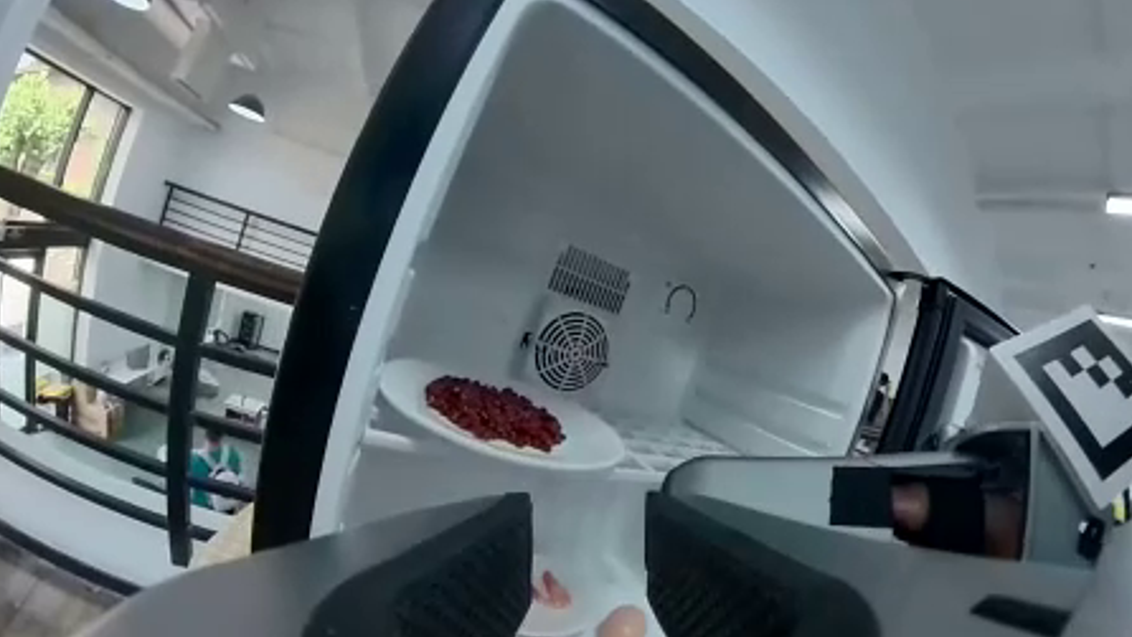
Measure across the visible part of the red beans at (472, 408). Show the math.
True size ≈ 8.3 cm
Endpoints: (425, 397), (561, 431)
Apparent size = √((561 − 425)² + (431 − 397)²) = 140 px
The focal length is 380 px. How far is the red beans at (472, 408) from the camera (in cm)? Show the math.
Depth = focal length × true size / apparent size = 380 × 8.3 / 140 = 22.5 cm
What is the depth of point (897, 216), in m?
1.825
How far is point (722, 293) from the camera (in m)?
0.451
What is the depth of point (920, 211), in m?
2.018
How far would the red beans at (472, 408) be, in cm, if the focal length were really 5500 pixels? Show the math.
Depth = focal length × true size / apparent size = 5500 × 8.3 / 140 = 326.1 cm
